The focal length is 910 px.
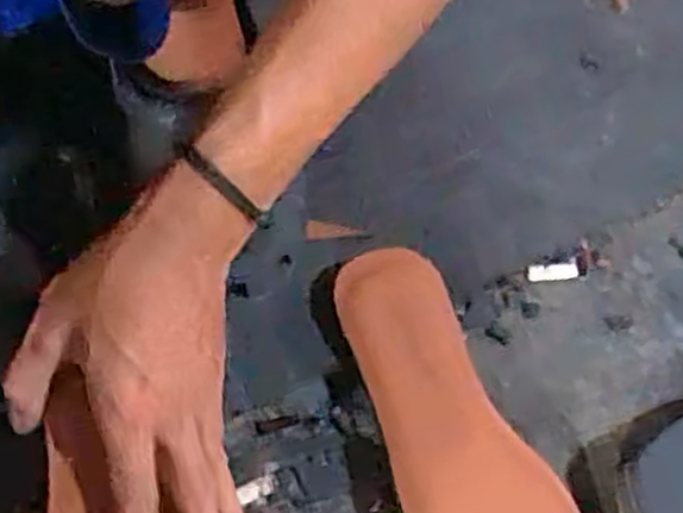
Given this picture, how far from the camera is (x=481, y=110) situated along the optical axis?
24.01 inches

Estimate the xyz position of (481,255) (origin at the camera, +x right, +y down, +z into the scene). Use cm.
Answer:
(8.7, 0.1, 57.7)

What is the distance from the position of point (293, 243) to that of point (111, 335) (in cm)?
17.9

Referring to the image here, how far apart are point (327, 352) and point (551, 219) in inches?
6.97

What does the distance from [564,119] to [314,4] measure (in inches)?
11.54

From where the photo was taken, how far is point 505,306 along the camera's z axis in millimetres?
570

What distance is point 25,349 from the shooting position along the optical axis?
39.7cm

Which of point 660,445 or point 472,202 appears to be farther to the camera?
point 472,202

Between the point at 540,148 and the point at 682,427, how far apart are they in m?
0.198

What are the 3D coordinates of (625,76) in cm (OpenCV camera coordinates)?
(19.1, -11.9, 63.9)

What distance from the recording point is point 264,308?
0.531 meters

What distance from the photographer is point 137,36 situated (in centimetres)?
45.0

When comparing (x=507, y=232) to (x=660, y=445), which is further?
(x=507, y=232)

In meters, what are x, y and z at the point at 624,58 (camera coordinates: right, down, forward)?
(0.191, -0.132, 0.644)

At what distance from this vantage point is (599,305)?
0.580 metres

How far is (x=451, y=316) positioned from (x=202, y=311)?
0.578 feet

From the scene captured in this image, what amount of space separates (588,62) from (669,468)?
0.280m

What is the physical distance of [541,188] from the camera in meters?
0.603

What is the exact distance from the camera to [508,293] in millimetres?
574

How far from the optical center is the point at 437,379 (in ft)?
1.681
